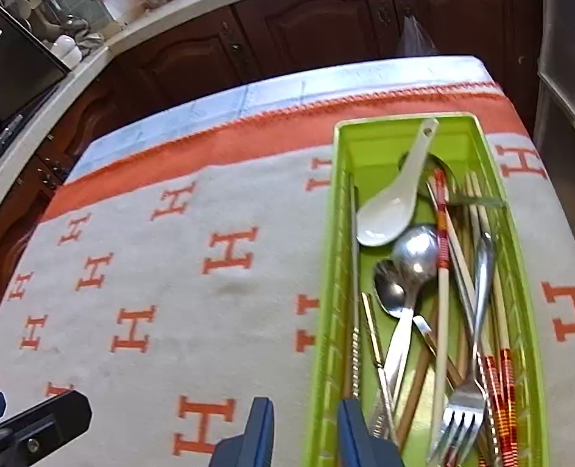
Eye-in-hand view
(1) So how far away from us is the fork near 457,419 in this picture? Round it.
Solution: 16 centimeters.
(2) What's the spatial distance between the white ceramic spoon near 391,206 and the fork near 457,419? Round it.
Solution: 16 centimeters.
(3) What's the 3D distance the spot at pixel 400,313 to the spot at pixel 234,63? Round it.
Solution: 86 centimeters.
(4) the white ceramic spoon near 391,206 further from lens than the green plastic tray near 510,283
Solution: Yes.
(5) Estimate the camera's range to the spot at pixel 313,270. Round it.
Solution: 27 centimeters.
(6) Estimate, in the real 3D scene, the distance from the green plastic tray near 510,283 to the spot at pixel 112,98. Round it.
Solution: 99 centimeters.
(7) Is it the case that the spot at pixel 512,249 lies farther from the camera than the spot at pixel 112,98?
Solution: No.
